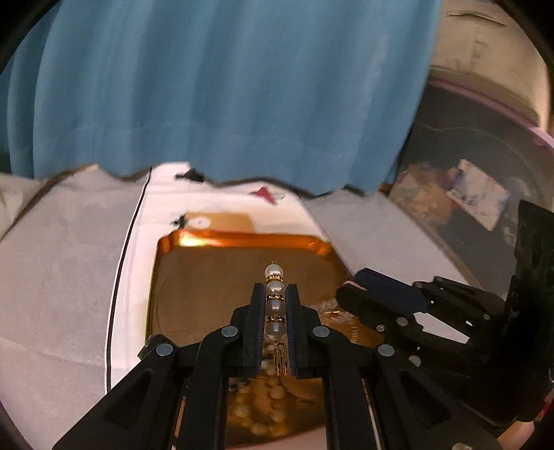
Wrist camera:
The depth of the spot at pixel (x=423, y=277) is 0.342 meters.
The camera sees the spot at pixel (x=176, y=86) at a depth of 0.303 meters.
From where the picture was taken, the spot at pixel (x=402, y=135) is about 0.432 meters away.
The estimated depth of the spot at pixel (x=422, y=187) from the camera is 0.499 meters.
The actual distance between the spot at pixel (x=123, y=165) and the spot at pixel (x=423, y=277) is close to 0.629 meters.
For the spot at pixel (x=165, y=246) versus the spot at pixel (x=123, y=165), the deeper object is the spot at pixel (x=123, y=165).
In the real scene, the spot at pixel (x=402, y=135) and the spot at pixel (x=422, y=187) are separated by 0.170 meters, point to point.
